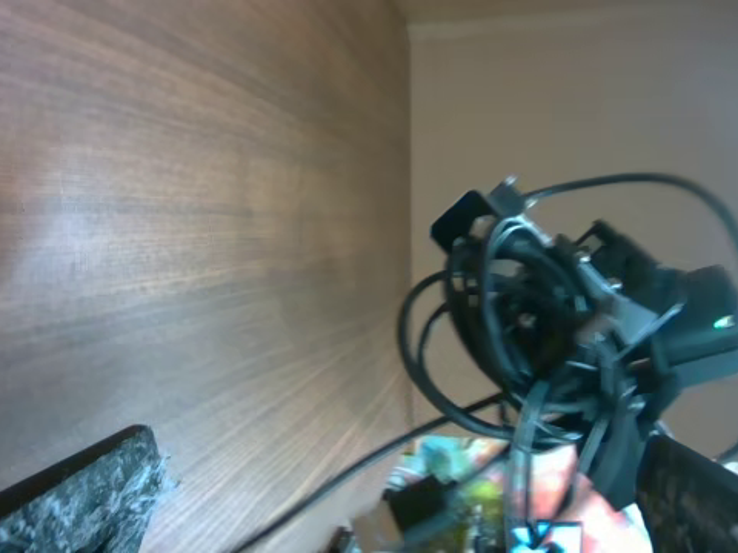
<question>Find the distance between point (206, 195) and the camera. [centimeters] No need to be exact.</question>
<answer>36 cm</answer>
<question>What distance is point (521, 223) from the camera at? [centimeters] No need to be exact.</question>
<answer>28 cm</answer>
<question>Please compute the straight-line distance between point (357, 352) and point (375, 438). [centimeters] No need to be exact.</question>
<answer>17 cm</answer>
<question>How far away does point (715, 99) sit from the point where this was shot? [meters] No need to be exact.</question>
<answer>0.75 m</answer>
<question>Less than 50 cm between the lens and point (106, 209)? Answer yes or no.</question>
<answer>yes</answer>
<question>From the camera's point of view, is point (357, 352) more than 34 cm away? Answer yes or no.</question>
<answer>yes</answer>
